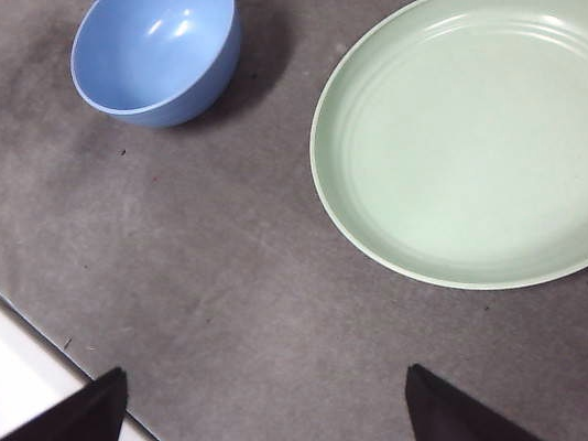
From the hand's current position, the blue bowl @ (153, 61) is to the left.
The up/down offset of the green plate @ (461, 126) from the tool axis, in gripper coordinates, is 1.5 inches up.
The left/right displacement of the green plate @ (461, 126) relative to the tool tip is 4.8 inches to the right.
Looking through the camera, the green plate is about 12.3 inches away.
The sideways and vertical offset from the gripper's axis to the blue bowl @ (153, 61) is 3.7 inches to the left and 3.1 inches up.
